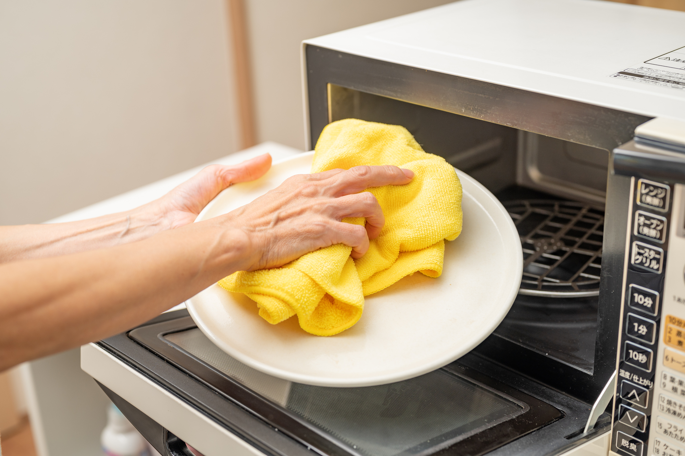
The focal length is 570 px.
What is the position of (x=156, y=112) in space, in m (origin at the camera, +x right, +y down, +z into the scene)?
(-0.52, -0.32, 1.59)

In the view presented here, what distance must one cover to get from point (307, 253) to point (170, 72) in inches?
48.6

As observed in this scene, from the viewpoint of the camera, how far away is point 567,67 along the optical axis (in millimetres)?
542

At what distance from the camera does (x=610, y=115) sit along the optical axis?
1.46 ft

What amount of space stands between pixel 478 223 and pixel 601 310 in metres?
0.17

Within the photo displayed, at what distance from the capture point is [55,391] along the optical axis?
85cm

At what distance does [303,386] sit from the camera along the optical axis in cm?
55

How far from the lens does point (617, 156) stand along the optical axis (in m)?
0.40

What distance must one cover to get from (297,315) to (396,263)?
0.39ft

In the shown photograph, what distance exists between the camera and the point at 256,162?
2.23 feet

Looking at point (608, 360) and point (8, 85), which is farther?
point (8, 85)

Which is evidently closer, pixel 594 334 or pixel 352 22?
pixel 594 334

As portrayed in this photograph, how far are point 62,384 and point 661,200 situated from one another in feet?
2.73

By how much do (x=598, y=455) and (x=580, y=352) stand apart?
10 cm

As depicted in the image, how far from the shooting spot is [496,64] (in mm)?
557

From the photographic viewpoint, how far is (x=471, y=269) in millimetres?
579

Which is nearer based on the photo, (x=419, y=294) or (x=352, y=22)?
(x=419, y=294)

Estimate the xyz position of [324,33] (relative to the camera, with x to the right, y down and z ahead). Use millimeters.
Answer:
(-47, -505, 1472)

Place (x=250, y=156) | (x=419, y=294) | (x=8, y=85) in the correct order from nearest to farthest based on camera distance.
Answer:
1. (x=419, y=294)
2. (x=250, y=156)
3. (x=8, y=85)

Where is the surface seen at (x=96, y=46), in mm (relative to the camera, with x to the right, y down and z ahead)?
(-616, -454, 1425)

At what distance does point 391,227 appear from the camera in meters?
0.58

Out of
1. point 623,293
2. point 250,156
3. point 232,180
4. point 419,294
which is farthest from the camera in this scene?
point 250,156

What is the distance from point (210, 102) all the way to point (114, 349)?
1.21 m
